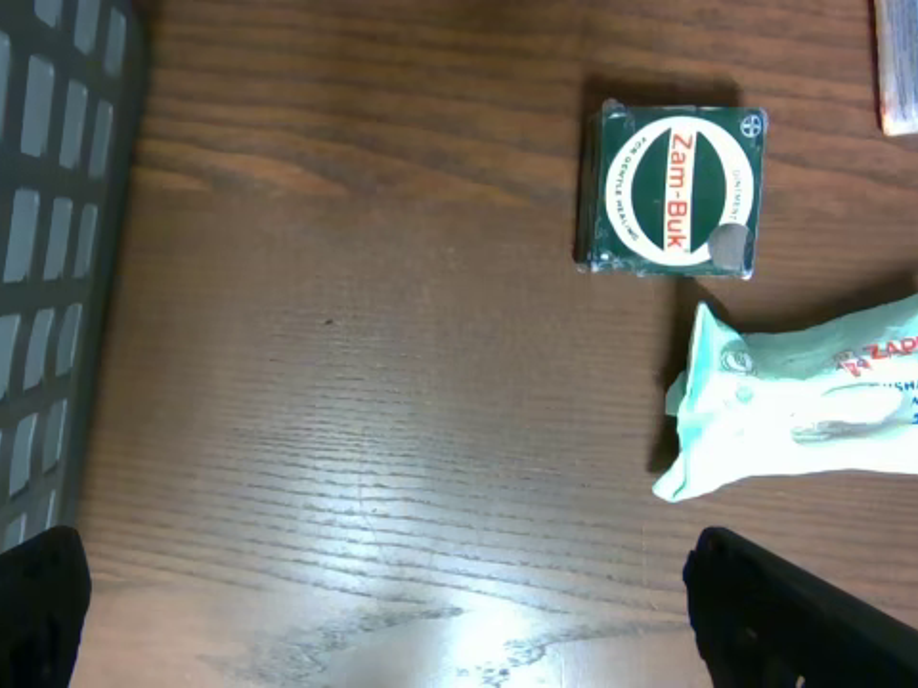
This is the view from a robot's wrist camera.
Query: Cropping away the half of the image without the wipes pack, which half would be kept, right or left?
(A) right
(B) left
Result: A
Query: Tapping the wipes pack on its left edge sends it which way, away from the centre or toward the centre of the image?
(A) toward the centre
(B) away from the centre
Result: B
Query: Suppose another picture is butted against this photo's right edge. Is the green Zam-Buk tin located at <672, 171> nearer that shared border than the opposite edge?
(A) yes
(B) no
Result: A
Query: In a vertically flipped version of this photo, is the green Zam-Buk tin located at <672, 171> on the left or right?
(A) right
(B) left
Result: A
